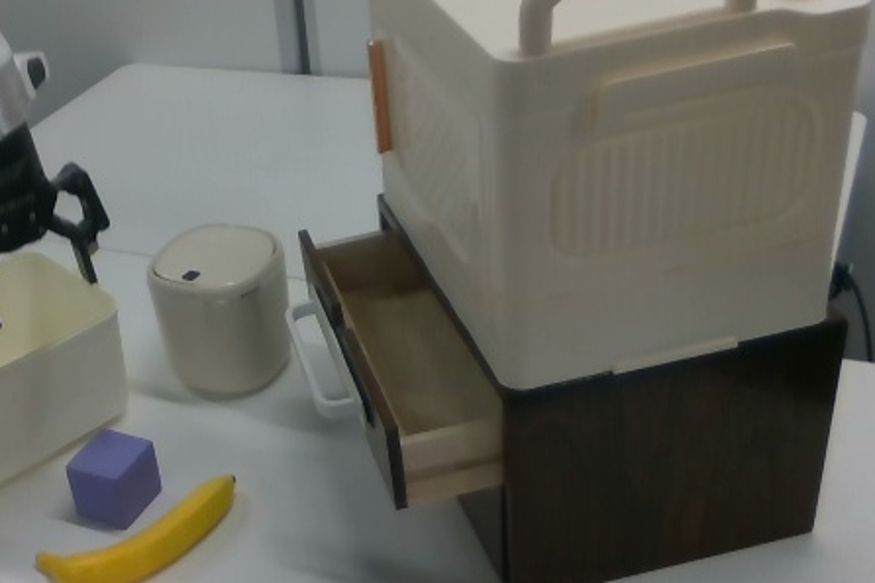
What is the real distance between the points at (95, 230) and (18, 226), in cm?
7.1
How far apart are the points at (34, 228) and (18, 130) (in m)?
0.088
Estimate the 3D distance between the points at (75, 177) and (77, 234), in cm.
5.1
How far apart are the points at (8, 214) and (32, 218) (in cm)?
1.9
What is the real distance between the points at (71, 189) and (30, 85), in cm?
9.4
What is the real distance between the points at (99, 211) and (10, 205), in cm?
7.9
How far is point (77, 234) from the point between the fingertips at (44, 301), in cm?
6.9
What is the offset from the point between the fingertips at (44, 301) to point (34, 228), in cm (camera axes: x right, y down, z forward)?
0.0, -5.9, -4.5
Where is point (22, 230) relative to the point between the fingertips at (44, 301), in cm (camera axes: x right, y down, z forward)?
-0.9, -5.7, -5.0
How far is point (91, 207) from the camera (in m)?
1.009
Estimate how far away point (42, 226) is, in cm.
99.5
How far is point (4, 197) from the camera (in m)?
0.940
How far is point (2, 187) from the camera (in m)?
0.935
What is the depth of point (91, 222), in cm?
102.1
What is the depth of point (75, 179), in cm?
99.2
